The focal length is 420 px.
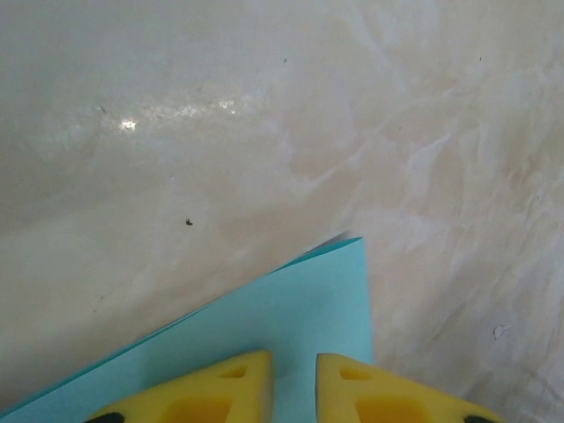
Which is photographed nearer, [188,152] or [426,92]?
[188,152]

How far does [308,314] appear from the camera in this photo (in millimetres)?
98

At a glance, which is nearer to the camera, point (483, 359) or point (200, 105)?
point (200, 105)

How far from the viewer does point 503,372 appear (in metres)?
0.190

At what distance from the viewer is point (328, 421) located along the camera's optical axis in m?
0.065

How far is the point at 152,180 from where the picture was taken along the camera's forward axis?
6.9 cm

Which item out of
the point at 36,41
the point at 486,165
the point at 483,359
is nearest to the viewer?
the point at 36,41

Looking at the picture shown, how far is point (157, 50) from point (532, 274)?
0.190 m

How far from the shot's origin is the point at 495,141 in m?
0.140

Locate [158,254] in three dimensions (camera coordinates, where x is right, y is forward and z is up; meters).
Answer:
(-0.021, 0.073, -0.007)

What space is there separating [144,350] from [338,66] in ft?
0.224

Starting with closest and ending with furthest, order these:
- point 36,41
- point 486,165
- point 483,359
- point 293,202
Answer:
point 36,41 → point 293,202 → point 486,165 → point 483,359

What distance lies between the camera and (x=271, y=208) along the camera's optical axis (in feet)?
0.282

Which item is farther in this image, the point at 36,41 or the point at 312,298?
the point at 312,298

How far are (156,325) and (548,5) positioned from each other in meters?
0.165

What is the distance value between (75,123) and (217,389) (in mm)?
49

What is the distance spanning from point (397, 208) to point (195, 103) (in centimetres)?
6.4

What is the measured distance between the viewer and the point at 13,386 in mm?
62

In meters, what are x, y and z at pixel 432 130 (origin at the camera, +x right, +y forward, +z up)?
(0.042, 0.116, 0.023)

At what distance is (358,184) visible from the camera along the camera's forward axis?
0.332ft

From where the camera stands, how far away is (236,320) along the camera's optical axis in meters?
0.084

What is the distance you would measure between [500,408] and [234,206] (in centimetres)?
19.0

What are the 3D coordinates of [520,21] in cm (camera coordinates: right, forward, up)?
(7.8, 13.6, 6.2)
